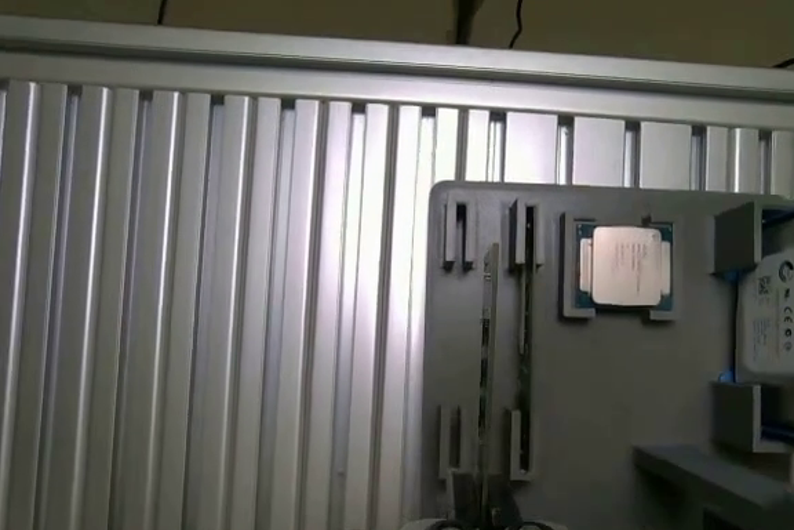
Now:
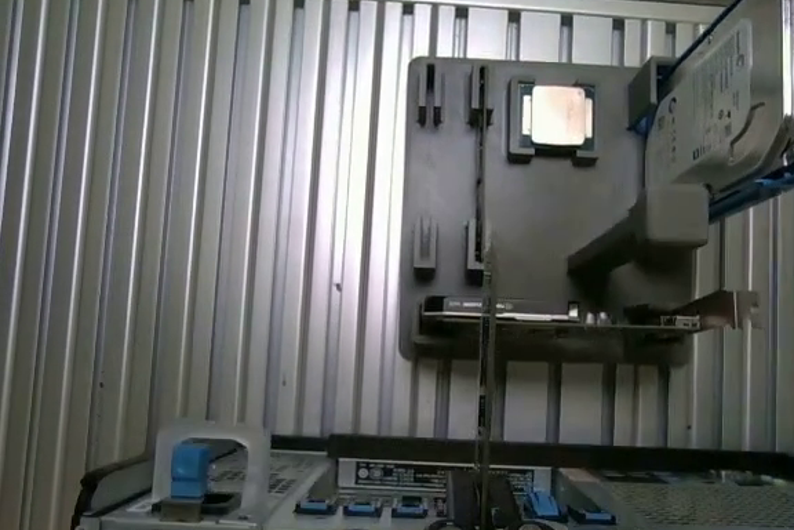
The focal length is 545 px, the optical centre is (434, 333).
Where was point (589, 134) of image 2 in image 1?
[666, 290]
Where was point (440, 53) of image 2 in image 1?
[470, 172]
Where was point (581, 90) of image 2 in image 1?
[656, 231]
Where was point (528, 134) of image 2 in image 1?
[588, 291]
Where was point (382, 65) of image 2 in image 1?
[396, 187]
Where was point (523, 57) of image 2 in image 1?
[577, 175]
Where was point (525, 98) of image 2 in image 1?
[584, 242]
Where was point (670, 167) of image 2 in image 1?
[781, 354]
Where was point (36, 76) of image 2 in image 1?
out of view
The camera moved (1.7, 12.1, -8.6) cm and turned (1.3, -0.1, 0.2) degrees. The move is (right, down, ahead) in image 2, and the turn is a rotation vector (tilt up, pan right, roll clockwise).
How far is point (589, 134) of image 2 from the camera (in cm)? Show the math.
Match in image 1: (666, 290)
Lens distortion: small
Without the rotation = (666, 290) rotated by (-1.3, 0.1, -0.2) degrees = (667, 302)
Disparity in y = 302 − 134 = 168 px
Pixels from centre = 302 − 333 = -31 px
Depth = (focal length × move down − pixels from centre × move ahead) ÷ disparity = (545 × 12.1 − (-31) × (-8.6)) ÷ 168 = (6594.5 − 266.6) ÷ 168 = 6327.9 ÷ 168 = 37.7 cm
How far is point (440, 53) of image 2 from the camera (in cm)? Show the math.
Match in image 1: (470, 172)
Lens distortion: small
Without the rotation = (470, 172) rotated by (-1.3, 0.1, -0.2) degrees = (470, 185)
Disparity in y = 185 − 53 = 132 px
Pixels from centre = 185 − 333 = -148 px
Depth = (focal length × move down − pixels from centre × move ahead) ÷ disparity = (545 × 12.1 − (-148) × (-8.6)) ÷ 132 = (6594.5 − 1272.8) ÷ 132 = 5321.7 ÷ 132 = 40.3 cm
